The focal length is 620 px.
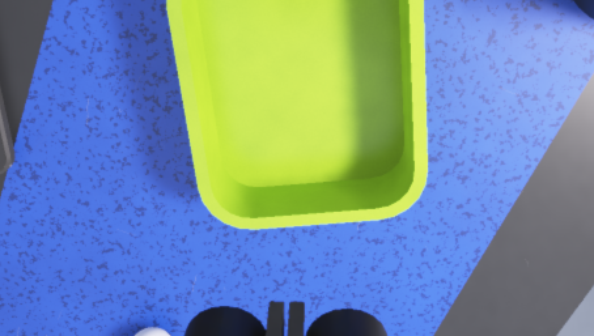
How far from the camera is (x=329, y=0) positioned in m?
0.297

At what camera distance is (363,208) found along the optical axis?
0.302 m

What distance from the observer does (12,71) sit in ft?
1.044

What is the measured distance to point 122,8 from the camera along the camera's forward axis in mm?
304

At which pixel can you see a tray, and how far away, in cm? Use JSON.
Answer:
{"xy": [302, 76], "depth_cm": 31.2}

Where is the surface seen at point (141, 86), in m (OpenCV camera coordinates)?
(-0.080, -0.042, 0.319)

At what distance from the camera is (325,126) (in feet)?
1.056

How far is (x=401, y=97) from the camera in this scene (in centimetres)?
31.5

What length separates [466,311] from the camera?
1.211ft

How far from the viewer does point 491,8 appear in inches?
11.77
